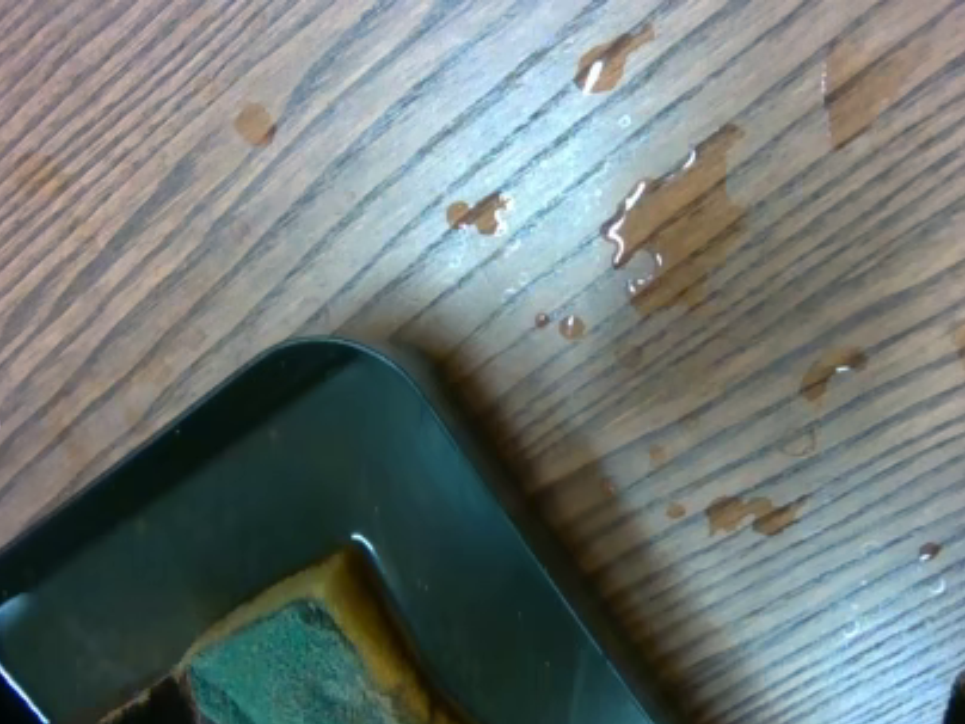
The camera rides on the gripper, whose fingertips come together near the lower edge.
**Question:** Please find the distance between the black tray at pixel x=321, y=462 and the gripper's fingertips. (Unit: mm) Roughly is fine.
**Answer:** 137

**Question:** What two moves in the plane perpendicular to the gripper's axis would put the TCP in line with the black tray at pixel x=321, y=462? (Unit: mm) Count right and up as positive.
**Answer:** -68, -25

